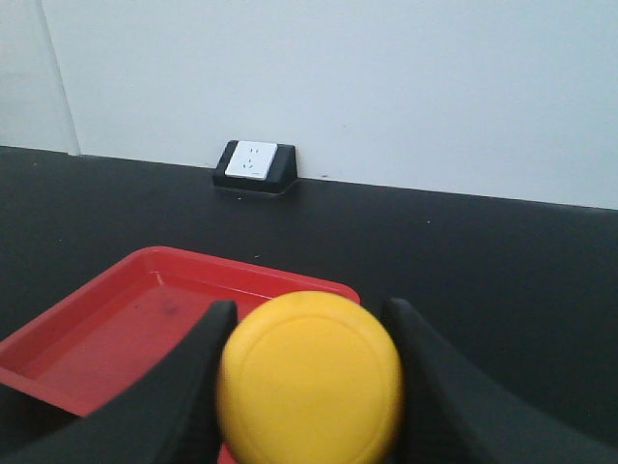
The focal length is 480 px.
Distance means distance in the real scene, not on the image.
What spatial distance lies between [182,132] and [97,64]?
0.236 m

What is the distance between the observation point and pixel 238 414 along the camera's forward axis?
9.6 cm

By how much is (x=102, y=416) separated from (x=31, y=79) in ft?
4.162

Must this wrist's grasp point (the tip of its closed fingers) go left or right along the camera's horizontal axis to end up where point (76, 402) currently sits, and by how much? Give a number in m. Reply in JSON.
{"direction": "left", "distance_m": 0.207}

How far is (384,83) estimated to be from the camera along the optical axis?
835mm

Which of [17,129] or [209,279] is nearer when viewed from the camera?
[209,279]

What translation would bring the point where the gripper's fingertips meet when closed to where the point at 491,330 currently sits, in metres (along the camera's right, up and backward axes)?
(0.206, -0.098, -0.421)

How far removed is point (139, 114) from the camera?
1.057 metres

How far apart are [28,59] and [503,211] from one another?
3.507 feet

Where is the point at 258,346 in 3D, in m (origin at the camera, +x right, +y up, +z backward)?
(-0.010, -0.027, -0.099)

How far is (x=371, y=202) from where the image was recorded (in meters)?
0.857

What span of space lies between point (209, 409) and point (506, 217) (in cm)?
76.9

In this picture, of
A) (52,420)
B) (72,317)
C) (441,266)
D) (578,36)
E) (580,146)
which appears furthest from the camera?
(580,146)

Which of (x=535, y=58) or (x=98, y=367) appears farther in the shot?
(x=535, y=58)

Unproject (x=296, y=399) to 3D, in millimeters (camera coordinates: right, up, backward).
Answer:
(-2, -35, -92)

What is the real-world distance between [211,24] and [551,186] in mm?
675

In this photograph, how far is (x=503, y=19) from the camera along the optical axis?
72.9 centimetres

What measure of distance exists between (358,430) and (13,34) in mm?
1278

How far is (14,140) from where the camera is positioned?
1.235 m

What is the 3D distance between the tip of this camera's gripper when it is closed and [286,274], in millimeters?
483

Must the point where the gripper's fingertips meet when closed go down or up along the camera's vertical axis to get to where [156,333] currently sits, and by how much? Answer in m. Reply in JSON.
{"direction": "down", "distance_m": 0.104}

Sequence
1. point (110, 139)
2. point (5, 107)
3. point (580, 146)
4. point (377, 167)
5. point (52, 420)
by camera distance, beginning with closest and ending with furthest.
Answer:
point (52, 420)
point (580, 146)
point (377, 167)
point (110, 139)
point (5, 107)

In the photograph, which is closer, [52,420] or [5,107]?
[52,420]

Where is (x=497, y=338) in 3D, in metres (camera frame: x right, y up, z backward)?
(0.209, -0.134, -0.528)

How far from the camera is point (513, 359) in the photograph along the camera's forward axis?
1.643ft

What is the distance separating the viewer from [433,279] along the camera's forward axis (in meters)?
0.634

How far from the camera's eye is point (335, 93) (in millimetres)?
874
